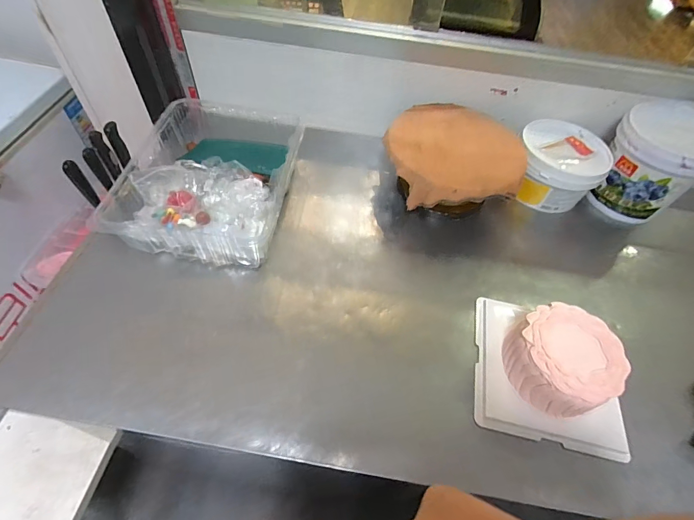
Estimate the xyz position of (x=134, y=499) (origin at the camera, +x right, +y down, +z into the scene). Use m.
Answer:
(-0.614, 0.695, 1.054)

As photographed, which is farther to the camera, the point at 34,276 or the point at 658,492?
the point at 34,276

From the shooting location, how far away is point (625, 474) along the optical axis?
1.770ft

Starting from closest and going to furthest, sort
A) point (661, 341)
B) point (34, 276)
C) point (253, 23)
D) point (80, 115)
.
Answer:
point (661, 341)
point (253, 23)
point (34, 276)
point (80, 115)

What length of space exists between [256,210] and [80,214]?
2.125 ft

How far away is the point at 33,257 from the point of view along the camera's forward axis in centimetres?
92.4

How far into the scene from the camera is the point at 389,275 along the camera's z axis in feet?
2.335

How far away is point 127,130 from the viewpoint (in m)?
0.924

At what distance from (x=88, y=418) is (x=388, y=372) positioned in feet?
1.525

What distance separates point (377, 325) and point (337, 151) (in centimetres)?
53.3

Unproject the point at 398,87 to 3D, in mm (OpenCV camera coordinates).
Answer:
(121, -402, 851)

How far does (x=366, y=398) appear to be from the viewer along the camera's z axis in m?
0.605

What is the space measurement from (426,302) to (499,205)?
32.8 centimetres

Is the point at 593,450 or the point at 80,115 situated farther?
the point at 80,115

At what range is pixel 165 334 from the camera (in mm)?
614

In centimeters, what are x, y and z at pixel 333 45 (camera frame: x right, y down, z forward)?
(-3.0, -50.1, 84.8)

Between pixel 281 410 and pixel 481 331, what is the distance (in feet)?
1.207

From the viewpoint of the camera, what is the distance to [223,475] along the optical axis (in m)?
1.085

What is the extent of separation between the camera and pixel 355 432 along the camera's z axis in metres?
0.572

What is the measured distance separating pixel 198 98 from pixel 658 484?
1215 millimetres

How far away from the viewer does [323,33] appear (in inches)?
33.40

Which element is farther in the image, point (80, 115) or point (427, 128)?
point (80, 115)

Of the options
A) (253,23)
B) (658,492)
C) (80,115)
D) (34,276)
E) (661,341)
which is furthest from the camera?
(80,115)
